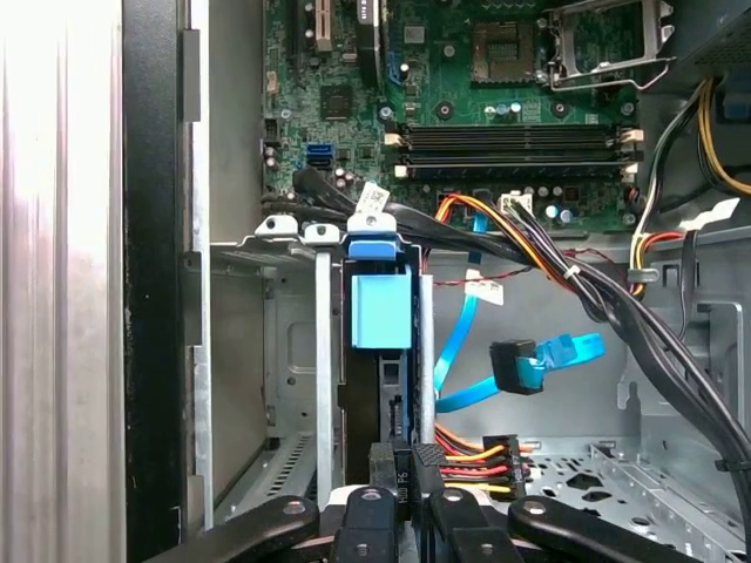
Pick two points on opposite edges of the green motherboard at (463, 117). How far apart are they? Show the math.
True span ≈ 24.2 cm
Edges: (265, 117), (636, 117)
Span in pixels = 636 - 265 = 371 px
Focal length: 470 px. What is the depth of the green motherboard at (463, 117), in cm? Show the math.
Depth = focal length · true span / span in pixels = 470 · 24.2 / 371 = 30.7 cm
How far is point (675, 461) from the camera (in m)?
0.269
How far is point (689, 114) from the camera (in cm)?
28.6
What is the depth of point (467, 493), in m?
0.117
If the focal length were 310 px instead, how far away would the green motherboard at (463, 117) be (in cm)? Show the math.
Depth = focal length · true span / span in pixels = 310 · 24.2 / 371 = 20.2 cm
